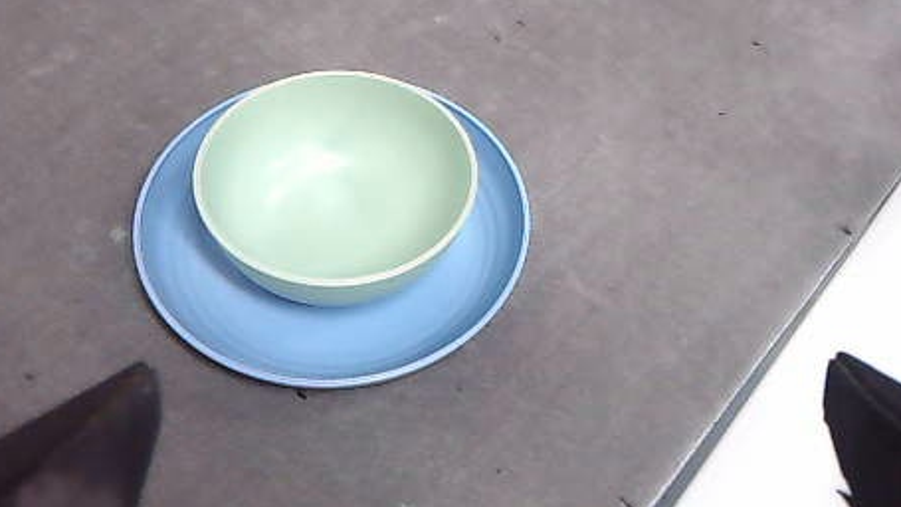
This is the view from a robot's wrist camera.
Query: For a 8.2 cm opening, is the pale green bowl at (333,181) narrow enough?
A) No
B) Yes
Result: A)
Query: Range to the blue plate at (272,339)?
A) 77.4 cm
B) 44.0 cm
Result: B)
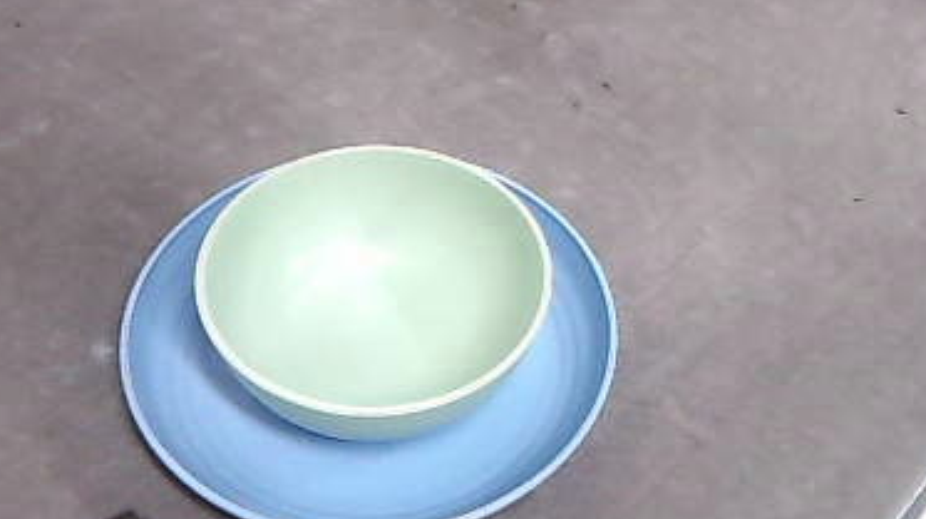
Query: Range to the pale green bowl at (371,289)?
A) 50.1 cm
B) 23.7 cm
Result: A)
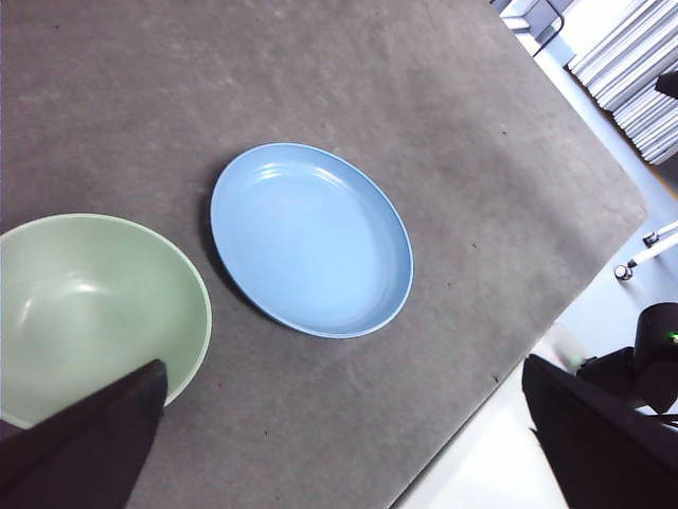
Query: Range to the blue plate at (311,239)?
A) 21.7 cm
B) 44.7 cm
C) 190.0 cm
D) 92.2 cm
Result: B)
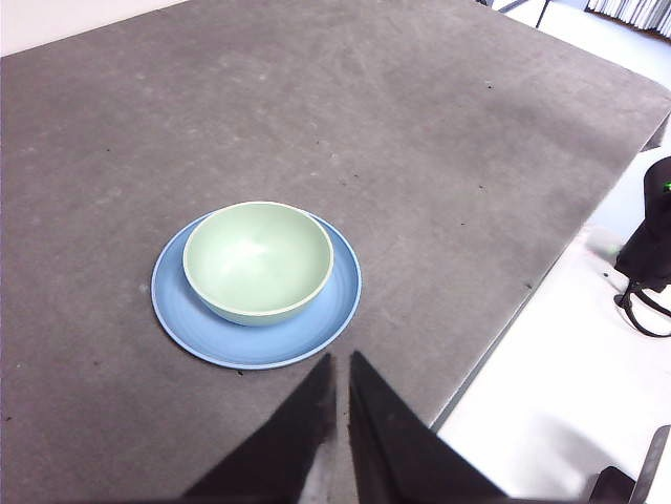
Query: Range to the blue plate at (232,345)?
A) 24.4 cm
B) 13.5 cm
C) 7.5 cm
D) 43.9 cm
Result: D)
